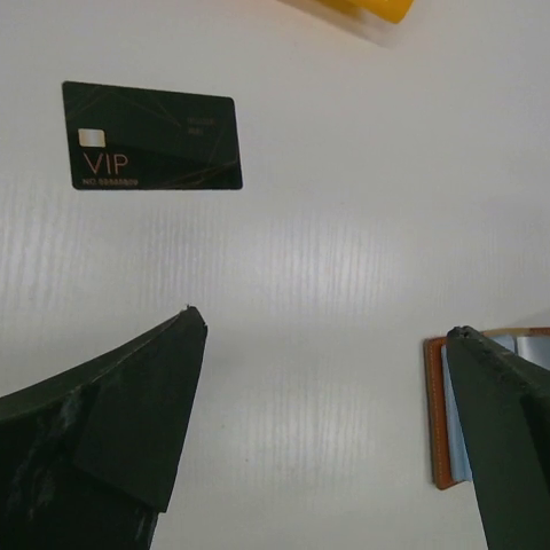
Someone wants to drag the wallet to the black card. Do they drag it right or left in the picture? Left.
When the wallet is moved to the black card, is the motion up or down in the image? Up.
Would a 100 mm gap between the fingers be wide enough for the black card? Yep.
